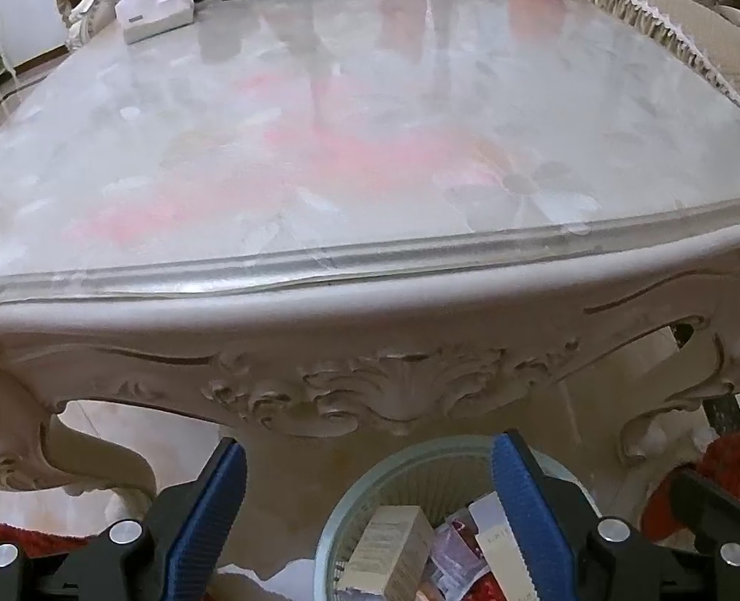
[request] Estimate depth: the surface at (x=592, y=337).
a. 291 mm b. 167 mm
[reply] a. 291 mm
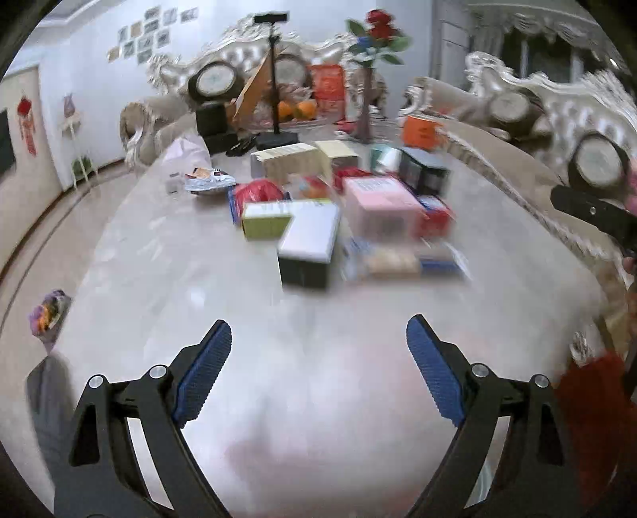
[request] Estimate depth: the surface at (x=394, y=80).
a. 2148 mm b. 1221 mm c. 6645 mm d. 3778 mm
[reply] a. 2148 mm
